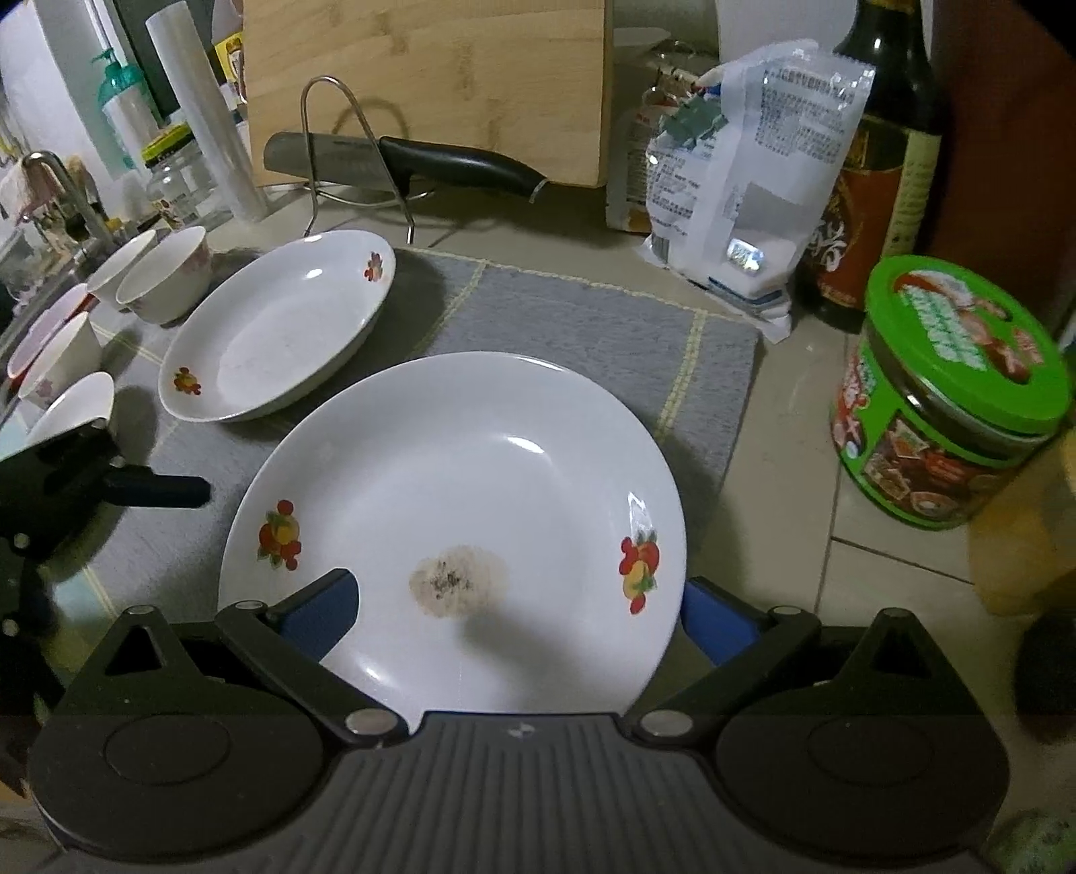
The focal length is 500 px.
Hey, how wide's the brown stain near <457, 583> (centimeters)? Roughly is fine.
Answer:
4 centimeters.
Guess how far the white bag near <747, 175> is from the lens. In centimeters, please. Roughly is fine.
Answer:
20 centimeters.
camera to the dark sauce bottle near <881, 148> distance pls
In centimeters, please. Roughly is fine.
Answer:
15 centimeters.
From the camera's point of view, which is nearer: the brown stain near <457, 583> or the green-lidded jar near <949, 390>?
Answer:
The green-lidded jar.
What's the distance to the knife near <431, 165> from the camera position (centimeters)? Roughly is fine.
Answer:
28 centimeters.
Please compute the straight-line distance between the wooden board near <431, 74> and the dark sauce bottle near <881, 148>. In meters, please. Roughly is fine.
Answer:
0.27 meters.
